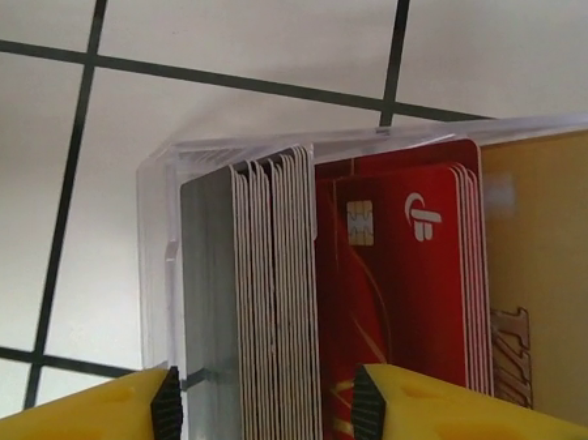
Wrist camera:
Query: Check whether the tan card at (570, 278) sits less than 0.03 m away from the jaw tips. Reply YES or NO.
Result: NO
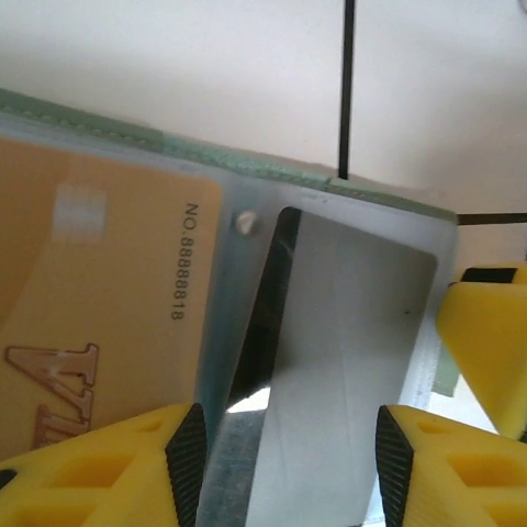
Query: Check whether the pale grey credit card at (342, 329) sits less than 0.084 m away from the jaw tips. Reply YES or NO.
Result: YES
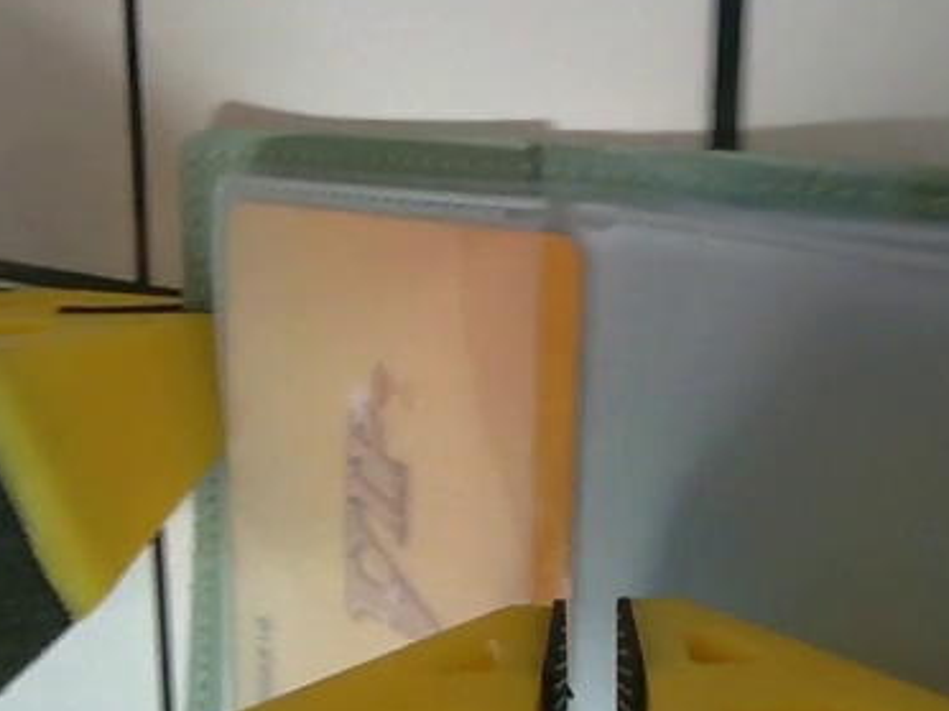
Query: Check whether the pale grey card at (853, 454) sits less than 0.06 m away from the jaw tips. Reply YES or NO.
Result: YES
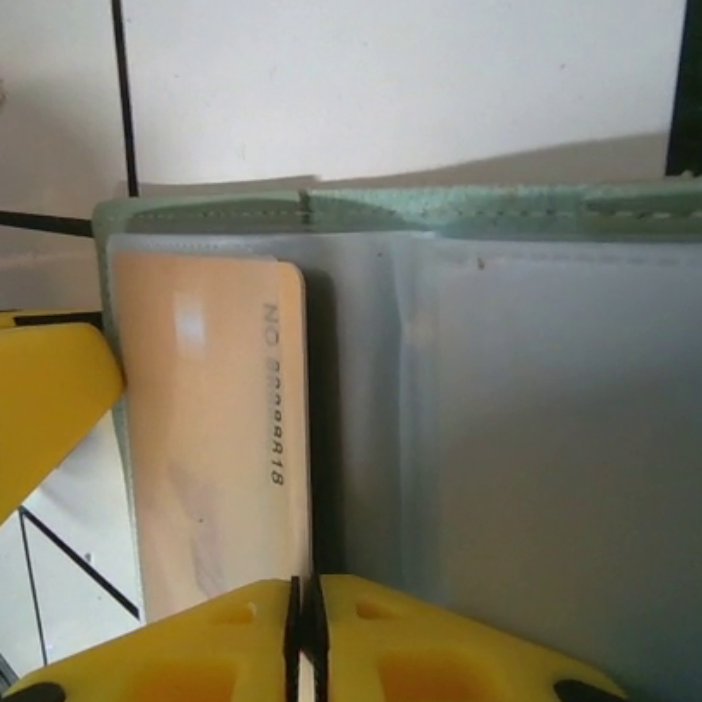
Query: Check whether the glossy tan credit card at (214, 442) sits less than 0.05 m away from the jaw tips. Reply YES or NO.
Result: YES
